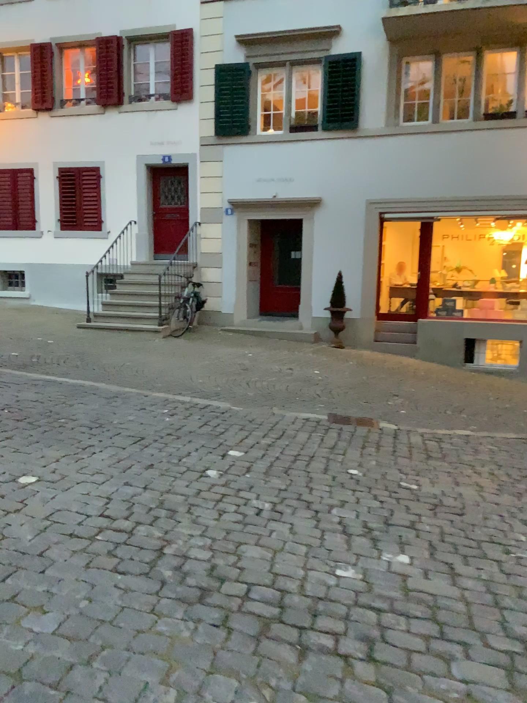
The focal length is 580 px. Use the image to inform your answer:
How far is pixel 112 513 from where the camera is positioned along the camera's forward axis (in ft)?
10.3

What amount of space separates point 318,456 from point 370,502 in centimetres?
97

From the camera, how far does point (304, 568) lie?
275 cm

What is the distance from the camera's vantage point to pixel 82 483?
355cm

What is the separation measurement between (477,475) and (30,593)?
11.3 ft

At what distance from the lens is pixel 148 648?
203cm

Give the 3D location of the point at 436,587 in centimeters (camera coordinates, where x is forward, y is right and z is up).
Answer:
(267, 80, -112)

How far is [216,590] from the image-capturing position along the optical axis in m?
2.46

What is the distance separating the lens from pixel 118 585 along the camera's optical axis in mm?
2422

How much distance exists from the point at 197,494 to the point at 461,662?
1840mm

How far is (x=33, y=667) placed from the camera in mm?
1893

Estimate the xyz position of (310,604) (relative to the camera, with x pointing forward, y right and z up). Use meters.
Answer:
(2.43, 0.20, -1.09)

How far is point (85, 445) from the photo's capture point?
14.2ft

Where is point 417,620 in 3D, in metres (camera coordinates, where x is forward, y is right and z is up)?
(2.37, 0.63, -1.13)

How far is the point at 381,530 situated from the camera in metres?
3.30
